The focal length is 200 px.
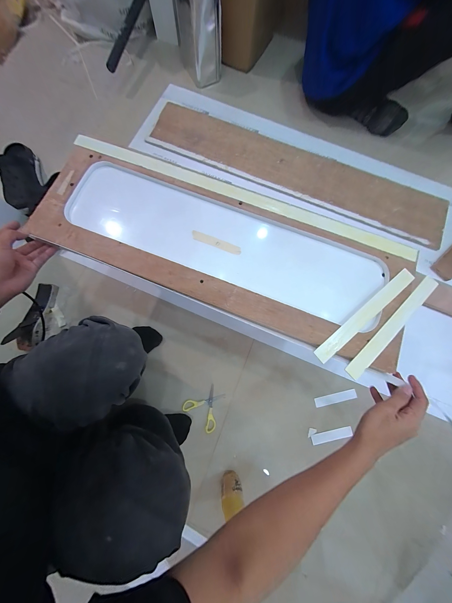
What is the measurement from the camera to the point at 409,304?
35.5 centimetres

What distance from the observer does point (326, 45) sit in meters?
0.605

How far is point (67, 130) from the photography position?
0.877m

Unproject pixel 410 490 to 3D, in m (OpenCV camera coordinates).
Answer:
(0.513, 0.527, 0.545)

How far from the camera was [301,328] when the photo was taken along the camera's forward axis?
0.340 meters

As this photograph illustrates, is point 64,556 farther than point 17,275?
No

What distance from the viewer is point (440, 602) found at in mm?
454

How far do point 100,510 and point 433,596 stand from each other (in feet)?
2.724

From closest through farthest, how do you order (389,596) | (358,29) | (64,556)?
(64,556) → (389,596) → (358,29)

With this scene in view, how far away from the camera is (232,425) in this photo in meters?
0.576

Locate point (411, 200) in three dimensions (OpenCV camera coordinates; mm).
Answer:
(673, -367, 710)

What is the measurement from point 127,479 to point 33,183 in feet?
3.005

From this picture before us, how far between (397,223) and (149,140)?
0.959 m

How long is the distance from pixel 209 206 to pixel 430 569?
1.015 meters

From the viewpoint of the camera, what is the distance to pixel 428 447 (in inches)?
22.29

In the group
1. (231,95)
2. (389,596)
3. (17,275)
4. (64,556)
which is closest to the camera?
(64,556)

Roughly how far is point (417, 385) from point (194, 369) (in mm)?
504

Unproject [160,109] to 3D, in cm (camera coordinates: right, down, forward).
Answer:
(-25.3, -74.1, 75.8)

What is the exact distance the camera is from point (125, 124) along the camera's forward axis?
89.6 cm

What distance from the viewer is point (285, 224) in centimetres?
38.6

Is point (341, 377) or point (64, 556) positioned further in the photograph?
point (341, 377)

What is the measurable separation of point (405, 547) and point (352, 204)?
3.302 feet
